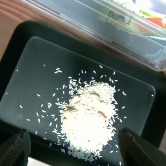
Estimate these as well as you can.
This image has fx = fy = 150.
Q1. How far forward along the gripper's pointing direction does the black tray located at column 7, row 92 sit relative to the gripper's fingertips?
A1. roughly 151 mm

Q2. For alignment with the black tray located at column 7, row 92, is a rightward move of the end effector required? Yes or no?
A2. no

